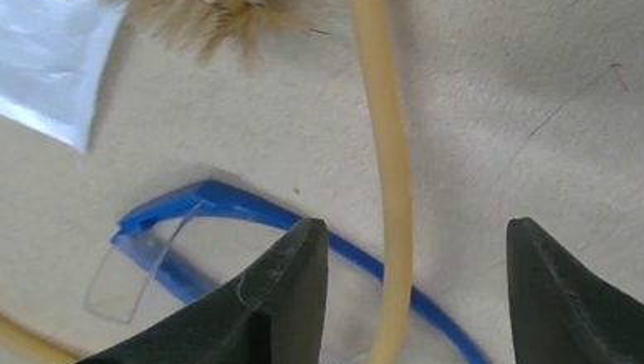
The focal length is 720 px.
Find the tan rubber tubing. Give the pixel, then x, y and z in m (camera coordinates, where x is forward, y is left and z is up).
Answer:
(371, 48), at (0.176, -0.013, 0.033)

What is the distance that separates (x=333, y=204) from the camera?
205mm

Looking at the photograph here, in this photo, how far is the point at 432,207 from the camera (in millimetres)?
198

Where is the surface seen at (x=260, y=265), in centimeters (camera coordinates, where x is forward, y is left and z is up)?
(11.8, 0.9, -1.3)

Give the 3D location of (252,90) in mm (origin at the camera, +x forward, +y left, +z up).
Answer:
(191, 17, 24)

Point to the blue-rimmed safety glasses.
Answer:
(454, 338)

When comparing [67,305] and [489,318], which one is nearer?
[489,318]

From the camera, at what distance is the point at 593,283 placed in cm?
10.1

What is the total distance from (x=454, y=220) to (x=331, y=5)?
0.068 meters

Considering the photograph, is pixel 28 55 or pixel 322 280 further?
pixel 28 55

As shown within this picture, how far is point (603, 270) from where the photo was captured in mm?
196

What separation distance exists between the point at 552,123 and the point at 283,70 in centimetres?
6.9

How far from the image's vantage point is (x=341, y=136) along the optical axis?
7.57 inches

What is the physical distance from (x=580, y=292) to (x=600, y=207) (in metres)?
0.096

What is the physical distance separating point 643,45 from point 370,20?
0.065 m

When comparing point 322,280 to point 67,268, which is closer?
point 322,280

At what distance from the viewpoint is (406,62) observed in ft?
0.579

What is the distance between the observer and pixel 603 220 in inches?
7.38

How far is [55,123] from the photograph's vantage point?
0.209 m
